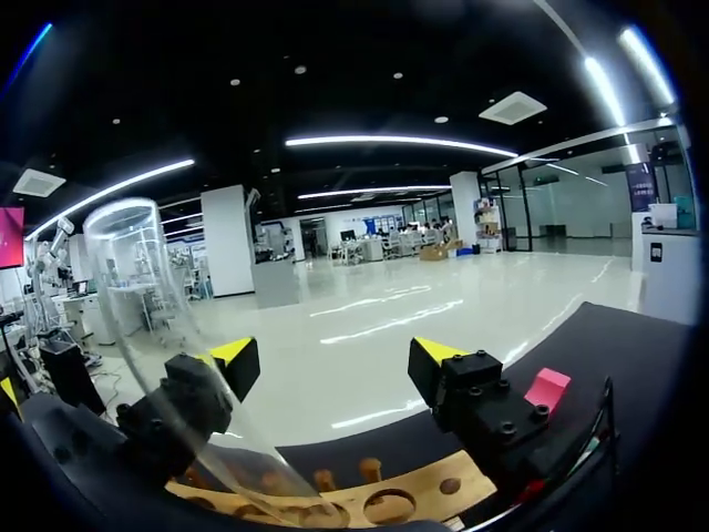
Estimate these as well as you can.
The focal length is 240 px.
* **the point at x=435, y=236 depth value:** 19 feet
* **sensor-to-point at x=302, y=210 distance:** 18 feet
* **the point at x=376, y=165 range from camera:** 16 feet
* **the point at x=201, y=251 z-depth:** 15 feet
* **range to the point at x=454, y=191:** 18 feet
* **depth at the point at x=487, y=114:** 9 feet
